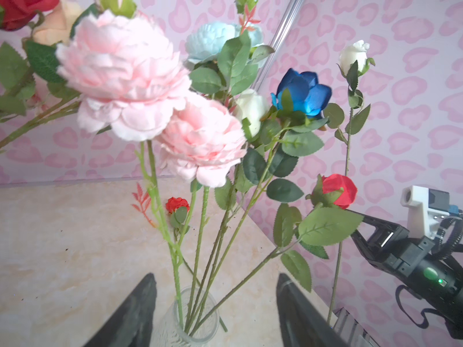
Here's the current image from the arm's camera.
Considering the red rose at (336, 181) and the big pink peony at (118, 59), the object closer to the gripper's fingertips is the big pink peony.
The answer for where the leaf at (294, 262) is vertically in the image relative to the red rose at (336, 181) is down.
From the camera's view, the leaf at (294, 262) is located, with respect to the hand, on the right.
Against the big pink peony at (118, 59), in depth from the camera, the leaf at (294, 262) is farther.
